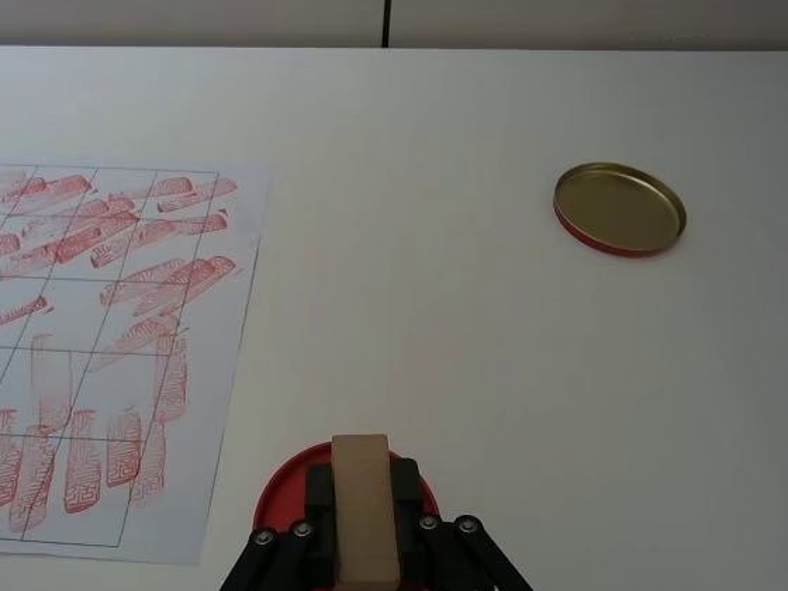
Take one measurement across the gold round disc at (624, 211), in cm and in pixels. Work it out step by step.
True size: about 7.2 cm
Edges: (554, 188), (682, 231)
Size in the image = sqrt((682 - 554)^2 + (231 - 188)^2) = 135 px
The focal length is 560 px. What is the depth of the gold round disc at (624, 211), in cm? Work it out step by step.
Distance from the camera = focal length * true size / size in the image = 560 * 7.2 / 135 = 29.9 cm
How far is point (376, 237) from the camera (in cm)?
28.8
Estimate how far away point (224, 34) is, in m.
0.380
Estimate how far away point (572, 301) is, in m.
0.270
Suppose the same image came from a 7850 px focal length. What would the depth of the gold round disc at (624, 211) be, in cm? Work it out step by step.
Distance from the camera = focal length * true size / size in the image = 7850 * 7.2 / 135 = 418.7 cm
